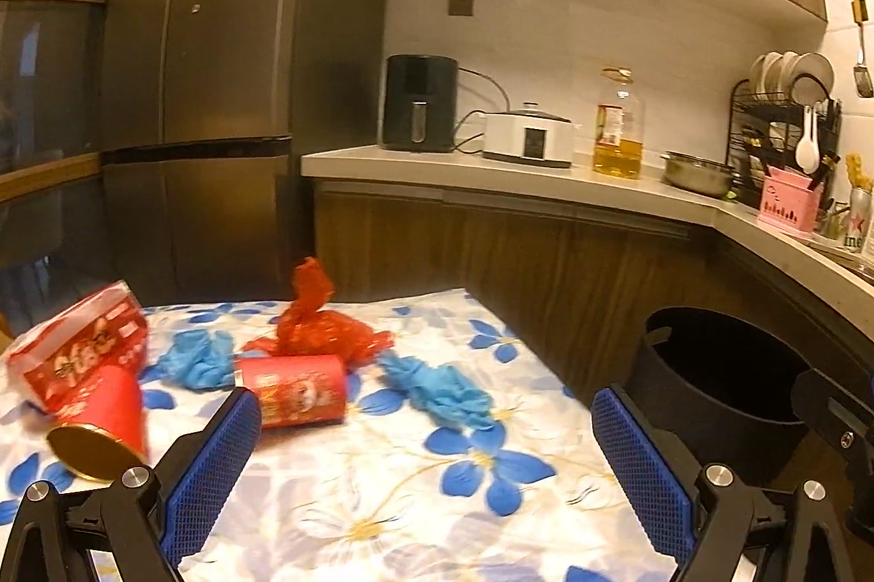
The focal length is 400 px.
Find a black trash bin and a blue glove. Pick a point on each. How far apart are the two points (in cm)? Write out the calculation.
Black trash bin: at (711, 379), depth ≈ 40.4 cm
Blue glove: at (441, 391), depth ≈ 32.0 cm
Gap across the image ≈ 35.2 cm
Depth gap = 40.4 − 32.0 = 8.4 cm
Total distance = √(gap across the image² + depth gap²) = √(35.2² + 8.4²) = 36.2 cm
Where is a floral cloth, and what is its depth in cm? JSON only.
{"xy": [387, 547], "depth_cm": 20.5}
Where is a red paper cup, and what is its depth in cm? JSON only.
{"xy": [297, 388], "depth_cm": 26.9}
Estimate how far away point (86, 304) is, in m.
0.271
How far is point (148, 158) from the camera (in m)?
0.845
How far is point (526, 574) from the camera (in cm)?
18.9
